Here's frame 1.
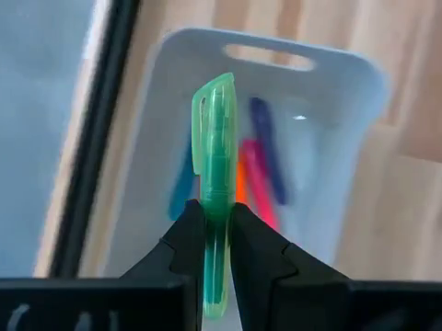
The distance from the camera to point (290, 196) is 0.24m.
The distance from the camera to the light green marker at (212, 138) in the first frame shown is 0.10m.
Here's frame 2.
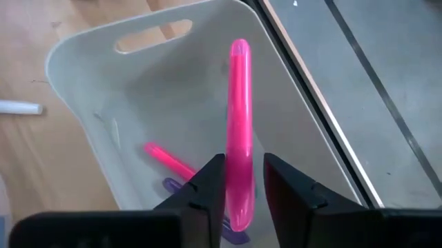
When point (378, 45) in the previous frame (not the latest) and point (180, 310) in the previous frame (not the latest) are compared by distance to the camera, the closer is point (180, 310) in the previous frame (not the latest).
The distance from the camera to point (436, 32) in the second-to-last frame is 0.25m.
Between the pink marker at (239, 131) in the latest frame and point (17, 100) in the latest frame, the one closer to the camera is the pink marker at (239, 131) in the latest frame.
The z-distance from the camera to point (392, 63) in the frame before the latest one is 0.25m.
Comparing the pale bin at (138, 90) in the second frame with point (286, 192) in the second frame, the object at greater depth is the pale bin at (138, 90) in the second frame.
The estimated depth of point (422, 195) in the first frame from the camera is 0.24m.
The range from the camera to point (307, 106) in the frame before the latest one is 0.24m.
